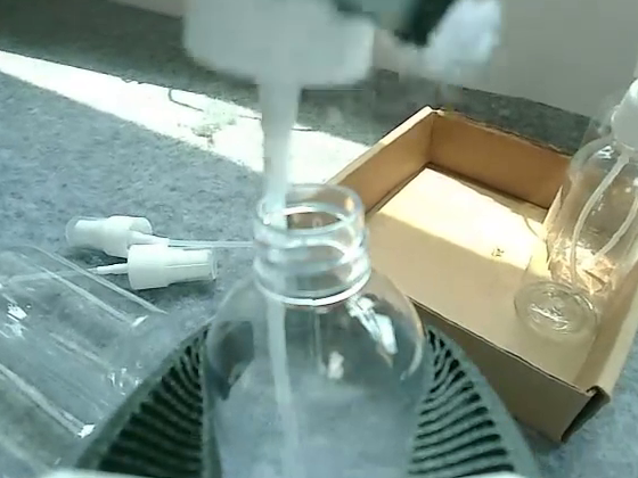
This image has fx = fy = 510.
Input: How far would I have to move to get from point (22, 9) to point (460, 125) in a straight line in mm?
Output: 504
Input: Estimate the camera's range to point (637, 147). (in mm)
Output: 183
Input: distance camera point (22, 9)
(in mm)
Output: 561
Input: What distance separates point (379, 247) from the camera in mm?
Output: 290
